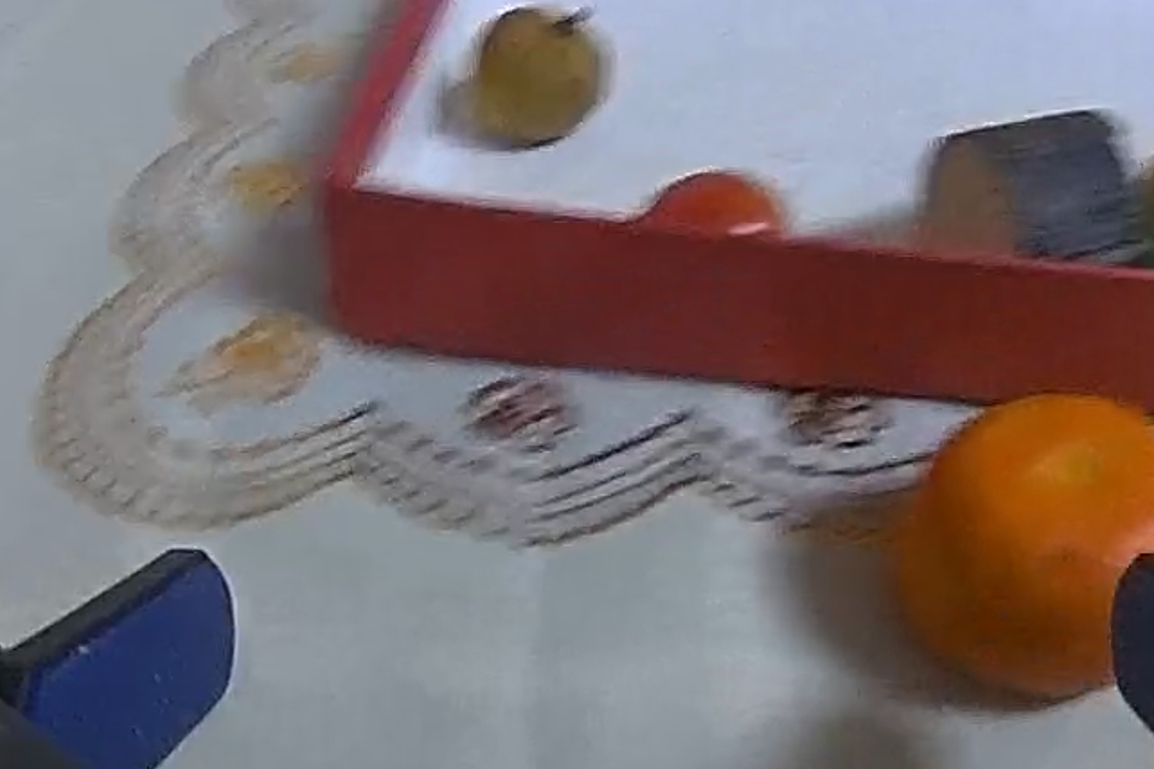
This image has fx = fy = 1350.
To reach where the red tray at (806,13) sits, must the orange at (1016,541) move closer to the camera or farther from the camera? farther
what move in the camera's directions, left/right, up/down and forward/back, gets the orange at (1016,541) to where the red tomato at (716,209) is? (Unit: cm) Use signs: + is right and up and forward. (-3.6, 4.3, 6.1)
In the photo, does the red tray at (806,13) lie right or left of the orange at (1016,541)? left
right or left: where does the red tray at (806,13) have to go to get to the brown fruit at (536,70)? left
